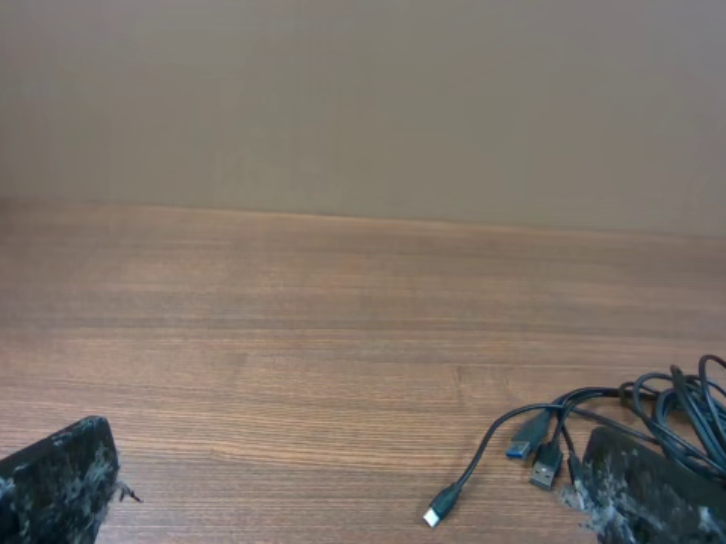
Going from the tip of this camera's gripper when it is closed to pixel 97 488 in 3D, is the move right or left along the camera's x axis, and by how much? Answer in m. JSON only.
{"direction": "left", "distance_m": 0.046}

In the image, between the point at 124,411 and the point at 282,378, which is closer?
the point at 124,411

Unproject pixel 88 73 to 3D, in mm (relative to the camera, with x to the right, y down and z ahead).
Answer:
(-307, -223, 541)

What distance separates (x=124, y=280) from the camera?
0.46 m

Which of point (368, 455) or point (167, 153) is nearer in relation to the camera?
point (368, 455)

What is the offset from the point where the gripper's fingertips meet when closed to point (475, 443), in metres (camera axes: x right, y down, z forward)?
(0.075, 0.077, 0.221)

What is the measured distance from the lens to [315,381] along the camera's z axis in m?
0.36

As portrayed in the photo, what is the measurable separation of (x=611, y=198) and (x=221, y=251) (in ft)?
1.55

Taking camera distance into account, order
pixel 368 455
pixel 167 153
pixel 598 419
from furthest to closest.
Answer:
1. pixel 167 153
2. pixel 598 419
3. pixel 368 455

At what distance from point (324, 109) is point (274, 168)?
9.4 cm

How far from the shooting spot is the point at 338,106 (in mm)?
557

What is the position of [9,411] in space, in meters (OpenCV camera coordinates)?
(-0.230, 0.091, 0.313)

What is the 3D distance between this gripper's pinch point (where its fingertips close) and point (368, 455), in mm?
222

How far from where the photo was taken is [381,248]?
550 millimetres

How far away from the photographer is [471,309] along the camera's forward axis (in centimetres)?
45.3

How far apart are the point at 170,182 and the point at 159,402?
0.36m

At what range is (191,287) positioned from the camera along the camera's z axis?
0.45 m

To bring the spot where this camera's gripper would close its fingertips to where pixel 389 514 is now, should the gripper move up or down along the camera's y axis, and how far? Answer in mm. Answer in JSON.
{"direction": "down", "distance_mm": 100}

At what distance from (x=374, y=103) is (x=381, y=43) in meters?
0.06

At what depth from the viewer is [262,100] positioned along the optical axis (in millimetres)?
554

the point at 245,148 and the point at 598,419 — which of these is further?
the point at 245,148

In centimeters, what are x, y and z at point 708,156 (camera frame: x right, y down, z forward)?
(40.9, -13.7, 58.1)

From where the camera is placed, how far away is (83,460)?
0.275 feet

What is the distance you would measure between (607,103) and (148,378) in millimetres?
543

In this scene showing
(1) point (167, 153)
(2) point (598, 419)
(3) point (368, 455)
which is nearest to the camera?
(3) point (368, 455)

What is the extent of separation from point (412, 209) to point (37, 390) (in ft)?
1.44

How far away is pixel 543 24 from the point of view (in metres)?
0.51
